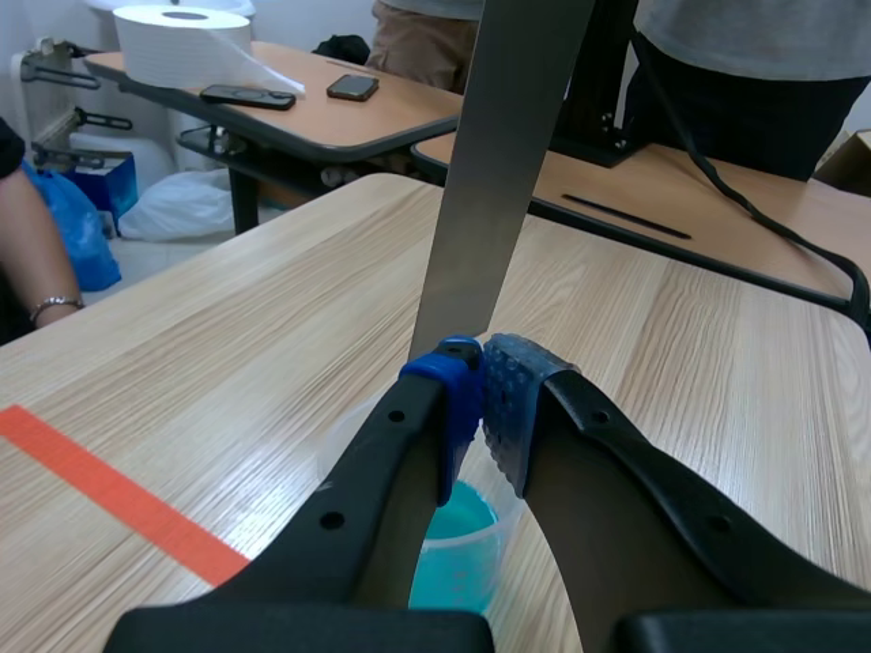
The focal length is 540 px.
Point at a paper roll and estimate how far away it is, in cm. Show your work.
Location: (173, 46)
Opposite edges: (121, 46), (249, 46)
Apparent span = 249 − 121 = 128 px
Physical span ≈ 22.0 cm
Depth = focal length × physical span / apparent span = 540 × 22.0 / 128 = 92.8 cm
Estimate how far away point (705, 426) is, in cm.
39.6
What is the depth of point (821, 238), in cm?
72.3
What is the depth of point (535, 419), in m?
0.10
